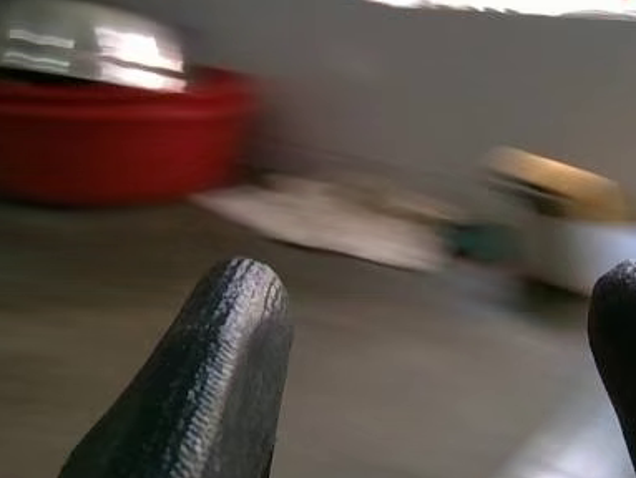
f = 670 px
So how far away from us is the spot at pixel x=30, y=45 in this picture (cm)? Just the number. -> 62.4
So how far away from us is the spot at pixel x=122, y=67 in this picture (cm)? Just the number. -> 63.5
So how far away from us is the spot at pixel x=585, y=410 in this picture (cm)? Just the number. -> 31.9
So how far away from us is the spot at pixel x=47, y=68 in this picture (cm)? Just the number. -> 60.2
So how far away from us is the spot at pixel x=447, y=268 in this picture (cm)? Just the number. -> 51.0
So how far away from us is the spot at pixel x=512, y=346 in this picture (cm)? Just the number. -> 38.6
